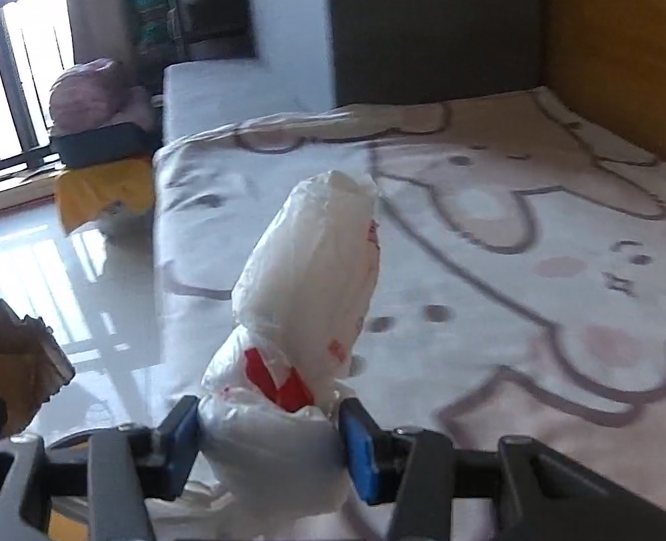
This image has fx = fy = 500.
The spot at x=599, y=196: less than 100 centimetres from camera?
Yes.
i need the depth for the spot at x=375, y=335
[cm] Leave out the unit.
33
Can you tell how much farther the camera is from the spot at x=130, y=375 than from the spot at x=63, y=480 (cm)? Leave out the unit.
96
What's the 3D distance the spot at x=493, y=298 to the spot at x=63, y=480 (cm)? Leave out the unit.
33
